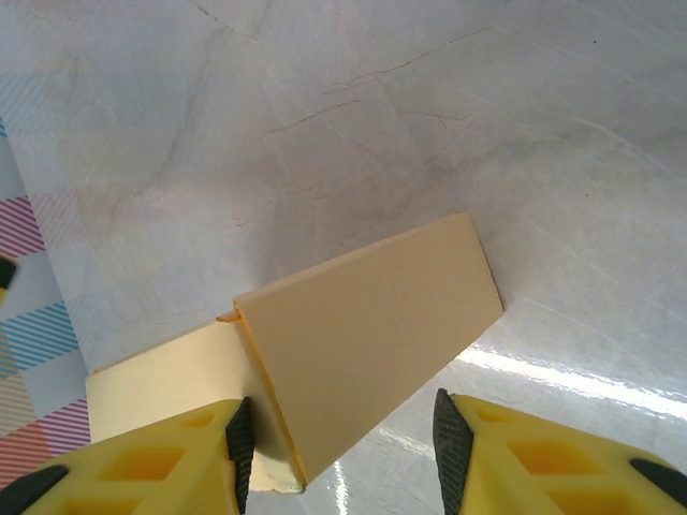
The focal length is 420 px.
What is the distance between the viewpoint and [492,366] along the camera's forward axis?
16.7 cm

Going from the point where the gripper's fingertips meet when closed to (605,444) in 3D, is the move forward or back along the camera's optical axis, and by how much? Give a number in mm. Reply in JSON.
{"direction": "back", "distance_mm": 27}

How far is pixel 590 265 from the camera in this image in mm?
132

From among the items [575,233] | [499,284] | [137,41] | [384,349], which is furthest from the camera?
[137,41]

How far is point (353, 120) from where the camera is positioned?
0.176m

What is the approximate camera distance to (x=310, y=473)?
0.089 meters

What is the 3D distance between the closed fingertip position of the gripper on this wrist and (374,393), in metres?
0.014

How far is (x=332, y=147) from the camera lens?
188mm

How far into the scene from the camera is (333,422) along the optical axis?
9.5 cm

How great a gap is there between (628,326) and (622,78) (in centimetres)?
7.3

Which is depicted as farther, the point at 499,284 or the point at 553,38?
the point at 499,284

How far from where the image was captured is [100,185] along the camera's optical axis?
39.1cm

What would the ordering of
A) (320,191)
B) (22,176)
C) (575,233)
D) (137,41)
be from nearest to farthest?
1. (575,233)
2. (320,191)
3. (137,41)
4. (22,176)

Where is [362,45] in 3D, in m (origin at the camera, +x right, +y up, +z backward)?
(0.009, 0.083, -0.162)

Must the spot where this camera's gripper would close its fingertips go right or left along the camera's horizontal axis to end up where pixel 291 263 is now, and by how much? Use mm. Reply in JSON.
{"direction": "left", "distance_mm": 27}

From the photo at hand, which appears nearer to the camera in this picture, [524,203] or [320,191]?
[524,203]

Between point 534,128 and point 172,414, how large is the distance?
0.455ft

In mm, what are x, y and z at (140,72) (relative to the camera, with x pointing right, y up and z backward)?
(-133, 125, -281)

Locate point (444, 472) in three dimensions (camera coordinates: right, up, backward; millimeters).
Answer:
(21, -43, -84)

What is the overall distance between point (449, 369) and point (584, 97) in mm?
115

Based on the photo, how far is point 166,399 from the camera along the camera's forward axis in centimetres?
12.0

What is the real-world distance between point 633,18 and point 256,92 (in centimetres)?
15.8

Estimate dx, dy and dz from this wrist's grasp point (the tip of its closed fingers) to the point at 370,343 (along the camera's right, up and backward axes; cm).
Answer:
(0.7, 1.4, -1.4)

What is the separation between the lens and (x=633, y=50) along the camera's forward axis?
109 mm

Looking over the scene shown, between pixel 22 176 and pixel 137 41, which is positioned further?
pixel 22 176

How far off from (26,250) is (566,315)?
74.6 cm

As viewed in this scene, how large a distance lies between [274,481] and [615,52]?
0.138 metres
